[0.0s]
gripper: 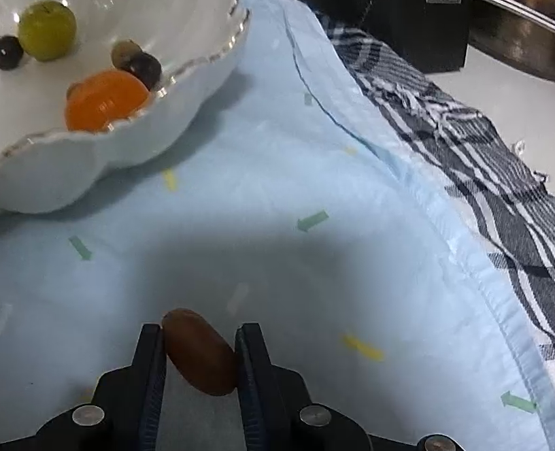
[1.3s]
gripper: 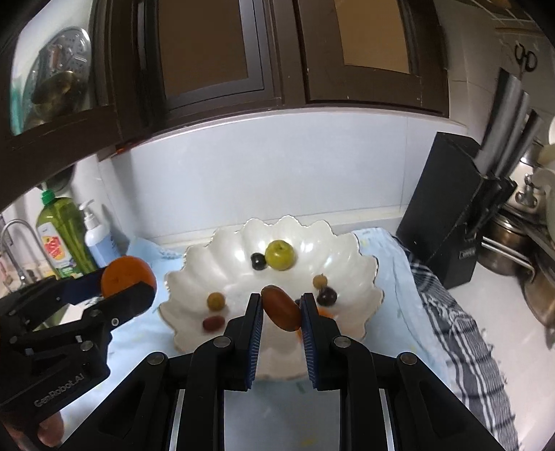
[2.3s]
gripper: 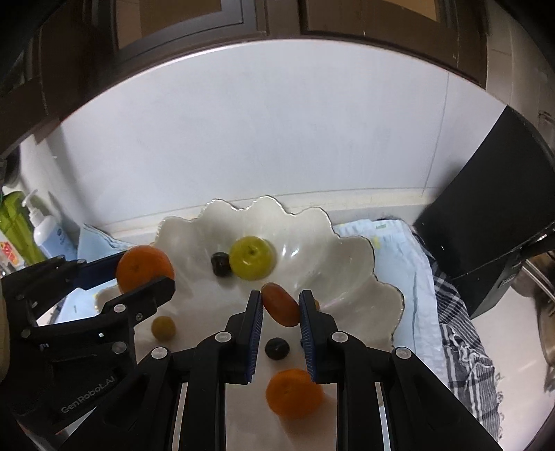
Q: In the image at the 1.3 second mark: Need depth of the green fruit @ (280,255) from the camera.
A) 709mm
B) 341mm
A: B) 341mm
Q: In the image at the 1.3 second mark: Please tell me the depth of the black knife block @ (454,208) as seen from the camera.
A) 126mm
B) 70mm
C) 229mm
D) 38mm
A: C) 229mm
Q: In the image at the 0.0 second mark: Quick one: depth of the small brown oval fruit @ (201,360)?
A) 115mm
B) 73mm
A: A) 115mm
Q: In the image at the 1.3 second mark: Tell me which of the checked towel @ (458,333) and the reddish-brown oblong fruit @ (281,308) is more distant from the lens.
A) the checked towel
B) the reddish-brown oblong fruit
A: A) the checked towel
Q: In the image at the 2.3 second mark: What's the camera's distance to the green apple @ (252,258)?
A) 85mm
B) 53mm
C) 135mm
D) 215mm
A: D) 215mm
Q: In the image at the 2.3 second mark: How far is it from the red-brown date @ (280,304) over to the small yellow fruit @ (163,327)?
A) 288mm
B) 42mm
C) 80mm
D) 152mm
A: D) 152mm
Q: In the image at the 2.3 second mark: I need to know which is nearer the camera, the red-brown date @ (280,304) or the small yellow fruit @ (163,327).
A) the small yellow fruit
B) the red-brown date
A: B) the red-brown date
